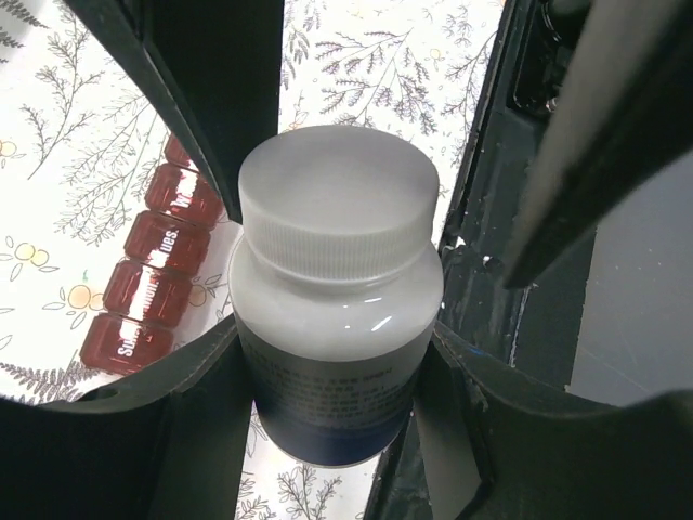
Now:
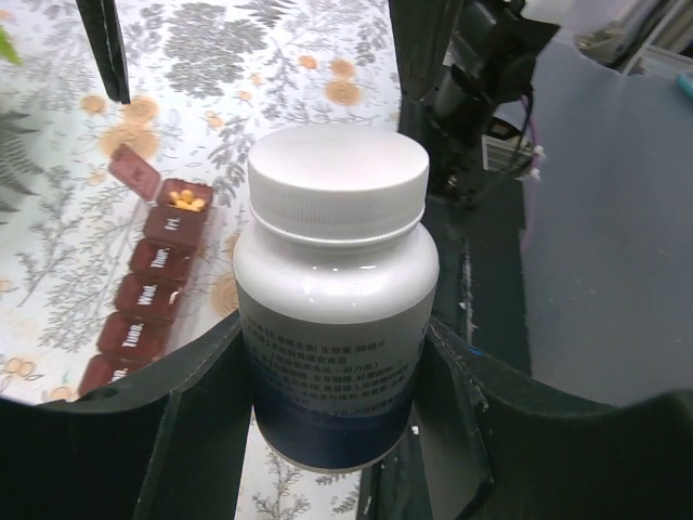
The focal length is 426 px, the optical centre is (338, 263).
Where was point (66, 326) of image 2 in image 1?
[86, 213]
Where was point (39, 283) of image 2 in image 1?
[52, 152]
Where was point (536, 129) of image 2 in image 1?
hidden
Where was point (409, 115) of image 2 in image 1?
[519, 2]
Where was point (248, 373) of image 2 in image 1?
on the gripper
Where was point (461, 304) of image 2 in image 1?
hidden
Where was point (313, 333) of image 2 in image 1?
moved
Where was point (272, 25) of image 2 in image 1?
out of view
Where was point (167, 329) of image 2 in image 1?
[206, 240]
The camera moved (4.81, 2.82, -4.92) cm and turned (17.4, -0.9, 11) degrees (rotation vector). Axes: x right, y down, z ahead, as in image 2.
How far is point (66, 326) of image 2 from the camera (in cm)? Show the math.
Match in image 1: (86, 213)
Lens distortion: small
With the camera's turn undone = (86, 213) rotated by (-17.4, 0.9, -11) degrees = (96, 393)
Parallax in y = 393 - 326 = 67 px
Pixels from centre = 393 - 263 = 130 px
Depth = (focal length * move down - pixels from centre * move ahead) / parallax = (426 * 2.82 - 130 * (-4.92)) / 67 = (1201.32 - (-639.6)) / 67 = 1840.92 / 67 = 27.5 cm
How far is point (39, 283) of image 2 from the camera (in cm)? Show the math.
Match in image 1: (52, 152)
Lens distortion: small
With the camera's turn undone = (52, 152) rotated by (-17.4, 0.9, -11) degrees = (62, 338)
Parallax in y = 338 - 283 = 55 px
Pixels from centre = 338 - 263 = 75 px
Depth = (focal length * move down - pixels from centre * move ahead) / parallax = (426 * 2.82 - 75 * (-4.92)) / 55 = (1201.32 - (-369)) / 55 = 1570.32 / 55 = 28.6 cm
